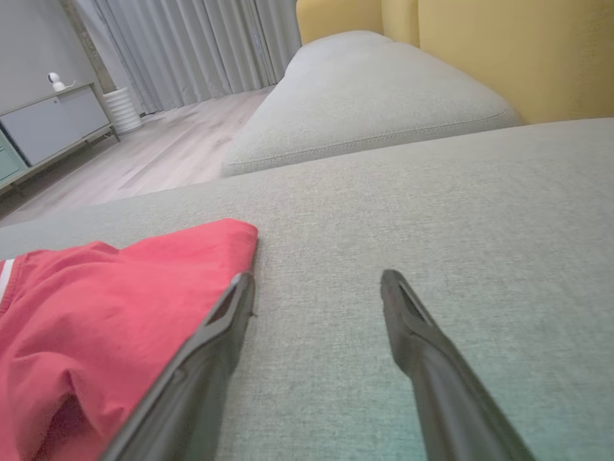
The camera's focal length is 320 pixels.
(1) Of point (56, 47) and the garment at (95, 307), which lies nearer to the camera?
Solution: the garment at (95, 307)
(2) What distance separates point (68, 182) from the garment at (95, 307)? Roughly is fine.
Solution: 2444 mm
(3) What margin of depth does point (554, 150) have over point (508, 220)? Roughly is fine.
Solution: 74 mm
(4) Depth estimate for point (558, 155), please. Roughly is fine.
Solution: 271 mm
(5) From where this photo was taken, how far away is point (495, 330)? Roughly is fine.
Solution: 146 mm
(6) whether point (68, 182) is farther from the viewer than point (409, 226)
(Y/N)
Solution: Y
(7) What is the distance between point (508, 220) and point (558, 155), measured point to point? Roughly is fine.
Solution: 120 mm
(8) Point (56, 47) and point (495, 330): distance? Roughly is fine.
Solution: 3680 mm
